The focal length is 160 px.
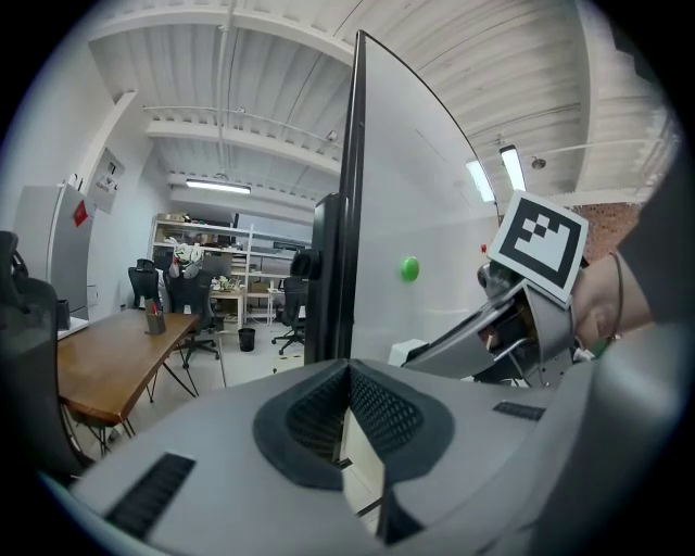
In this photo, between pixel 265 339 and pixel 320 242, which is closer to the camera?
pixel 320 242

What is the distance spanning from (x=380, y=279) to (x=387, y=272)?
0.053 ft

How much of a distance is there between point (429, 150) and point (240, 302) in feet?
9.671

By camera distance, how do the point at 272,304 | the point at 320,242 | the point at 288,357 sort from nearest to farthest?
1. the point at 320,242
2. the point at 288,357
3. the point at 272,304

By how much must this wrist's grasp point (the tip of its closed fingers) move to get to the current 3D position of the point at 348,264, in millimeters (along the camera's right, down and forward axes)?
(-8, -65, 59)

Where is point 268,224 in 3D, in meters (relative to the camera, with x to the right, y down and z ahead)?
(-2.572, -1.648, 4.868)

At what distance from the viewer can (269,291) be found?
3241 millimetres

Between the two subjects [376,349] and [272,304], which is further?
[272,304]

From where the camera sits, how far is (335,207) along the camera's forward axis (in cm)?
16.1

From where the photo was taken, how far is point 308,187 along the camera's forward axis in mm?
3758

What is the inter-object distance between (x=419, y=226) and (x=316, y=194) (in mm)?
4555

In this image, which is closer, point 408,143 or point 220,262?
point 408,143

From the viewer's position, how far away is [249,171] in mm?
2873

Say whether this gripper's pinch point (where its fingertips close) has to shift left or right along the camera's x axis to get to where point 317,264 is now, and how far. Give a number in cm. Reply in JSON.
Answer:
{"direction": "left", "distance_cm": 3.8}

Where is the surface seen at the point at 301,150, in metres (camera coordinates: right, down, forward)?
(-0.786, -2.087, 2.295)

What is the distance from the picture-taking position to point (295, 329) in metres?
2.415

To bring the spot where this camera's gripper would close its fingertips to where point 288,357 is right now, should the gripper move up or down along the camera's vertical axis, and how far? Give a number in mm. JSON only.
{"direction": "down", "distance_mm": 1175}

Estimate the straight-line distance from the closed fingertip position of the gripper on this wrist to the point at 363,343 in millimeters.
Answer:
86

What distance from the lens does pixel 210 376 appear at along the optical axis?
1408 mm

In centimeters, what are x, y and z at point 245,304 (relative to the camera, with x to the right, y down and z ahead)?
(-235.0, 67.7, 337.7)

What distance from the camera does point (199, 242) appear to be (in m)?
3.020

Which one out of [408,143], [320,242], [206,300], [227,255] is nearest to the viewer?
[320,242]

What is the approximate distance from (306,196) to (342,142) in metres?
2.294

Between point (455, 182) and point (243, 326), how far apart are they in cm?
400.7

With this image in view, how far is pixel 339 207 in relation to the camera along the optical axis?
0.164m

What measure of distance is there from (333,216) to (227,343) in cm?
315.1

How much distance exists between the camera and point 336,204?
0.163 meters
